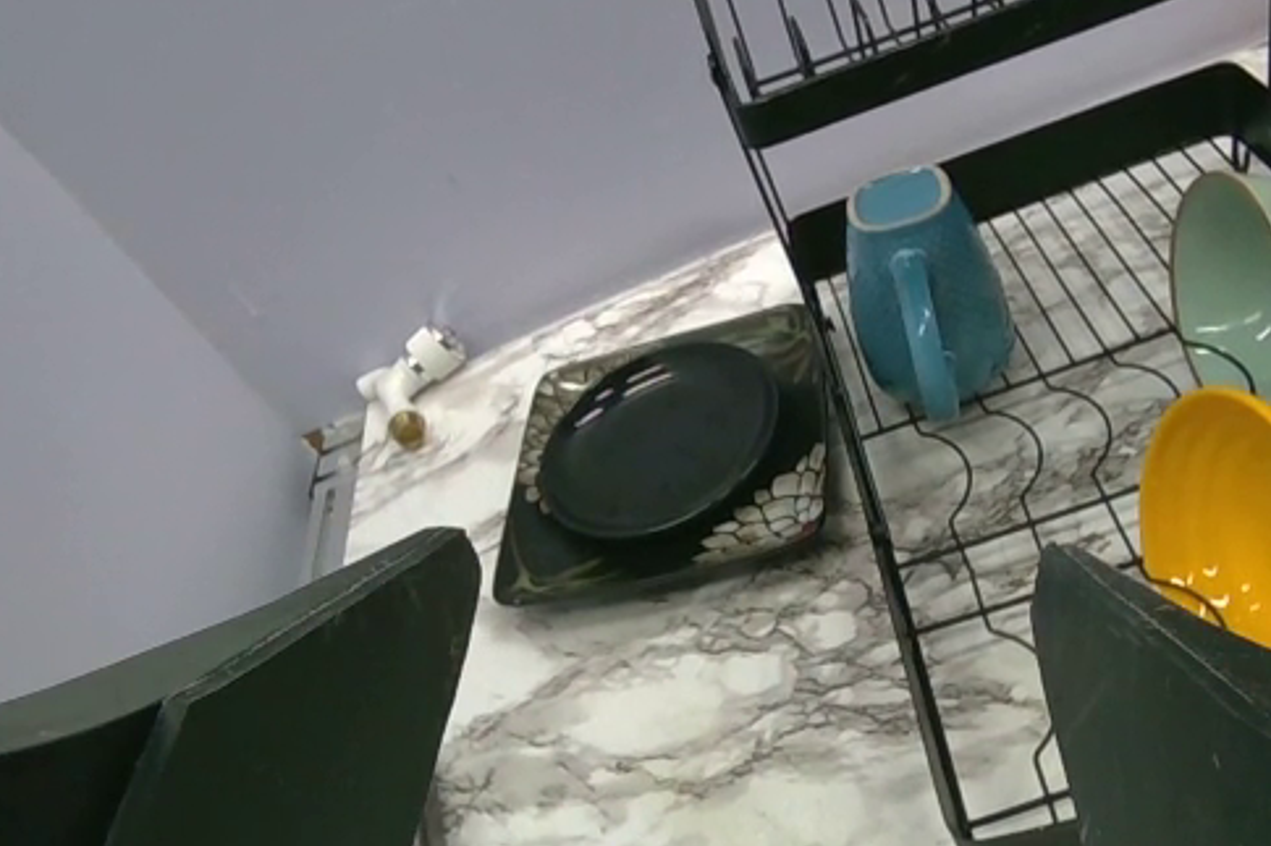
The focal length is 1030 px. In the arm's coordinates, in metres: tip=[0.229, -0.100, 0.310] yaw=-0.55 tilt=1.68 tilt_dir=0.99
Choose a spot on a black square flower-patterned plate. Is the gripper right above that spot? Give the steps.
Black square flower-patterned plate: pixel (777, 512)
Spot straight below the gripper: below the picture
Error right in the picture: about -0.083 m
Error up in the picture: about 0.274 m
Picture right, in the arm's axes = (cos(yaw), sin(yaw)) = (cos(-0.55), sin(-0.55)) = (0.853, -0.523)
Picture up, in the arm's axes = (-sin(yaw), cos(yaw)) = (0.523, 0.853)
Move = error right * picture right + error up * picture up = -0.083 * (0.853, -0.523) + 0.274 * (0.523, 0.853) = (0.073, 0.277) m
New position = tip + move = (0.229, -0.100) + (0.073, 0.277) = (0.302, 0.177) m
Distance to move = sqrt(0.073^2 + 0.277^2) = 0.286 m
Lined up (within 0.02 m)? 0.286 >= 0.02, so no
